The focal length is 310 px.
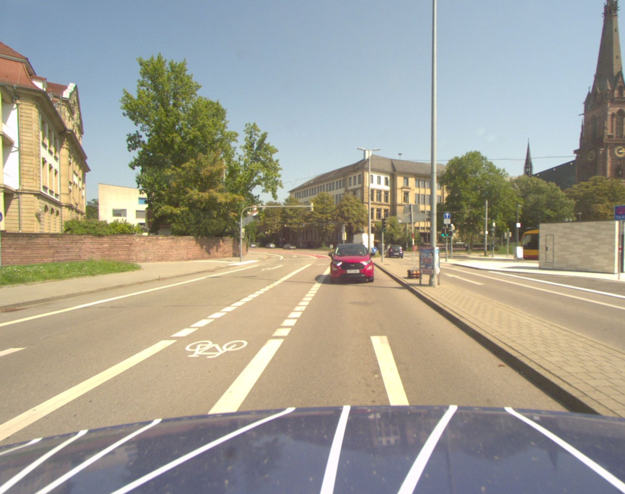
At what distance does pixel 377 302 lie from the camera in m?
8.60

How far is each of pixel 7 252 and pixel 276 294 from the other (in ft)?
67.1

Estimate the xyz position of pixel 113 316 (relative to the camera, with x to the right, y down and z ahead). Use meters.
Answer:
(-4.87, 1.73, 8.50)

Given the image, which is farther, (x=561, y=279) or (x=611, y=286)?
(x=561, y=279)

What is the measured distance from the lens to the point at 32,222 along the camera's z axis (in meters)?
32.2

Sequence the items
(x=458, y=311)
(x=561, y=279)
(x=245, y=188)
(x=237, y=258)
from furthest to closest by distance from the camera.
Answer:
(x=245, y=188)
(x=237, y=258)
(x=561, y=279)
(x=458, y=311)

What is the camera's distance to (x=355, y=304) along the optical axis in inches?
336

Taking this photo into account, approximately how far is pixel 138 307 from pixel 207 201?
2306 cm

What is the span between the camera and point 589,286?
36.2 ft

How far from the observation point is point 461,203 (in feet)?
195

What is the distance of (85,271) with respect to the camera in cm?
1619

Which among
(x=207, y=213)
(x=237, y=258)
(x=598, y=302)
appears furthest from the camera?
(x=237, y=258)

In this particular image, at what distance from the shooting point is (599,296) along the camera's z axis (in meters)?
8.98

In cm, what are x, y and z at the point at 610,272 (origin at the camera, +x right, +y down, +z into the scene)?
(1564, 134, 1471)

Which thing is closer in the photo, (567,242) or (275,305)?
(275,305)

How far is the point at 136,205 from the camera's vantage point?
82003mm

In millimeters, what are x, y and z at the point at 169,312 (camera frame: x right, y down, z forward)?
(-3602, 1699, 8632)

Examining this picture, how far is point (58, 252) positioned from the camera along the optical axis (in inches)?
919

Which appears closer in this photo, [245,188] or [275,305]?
[275,305]

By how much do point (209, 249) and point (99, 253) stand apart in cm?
1002

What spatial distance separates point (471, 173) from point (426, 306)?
6341 cm

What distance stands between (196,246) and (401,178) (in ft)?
193

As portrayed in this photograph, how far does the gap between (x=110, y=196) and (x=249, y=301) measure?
275ft
